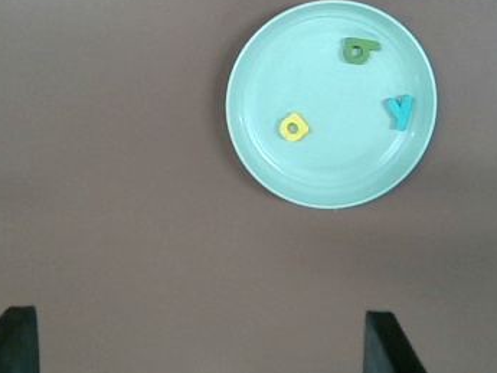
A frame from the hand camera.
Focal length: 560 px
(1) How big is the gap between the gripper tips and the green plate at (270, 46) in cm? Round it. Format: JSON
Solution: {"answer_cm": 39}
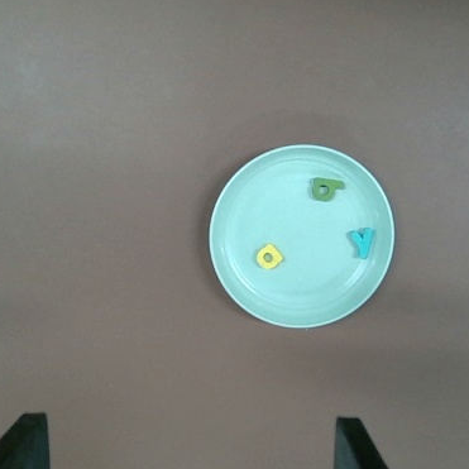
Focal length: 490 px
(2) How big is the gap between the gripper tips and the green plate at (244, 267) in cm? Round it. Format: JSON
Solution: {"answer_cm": 39}
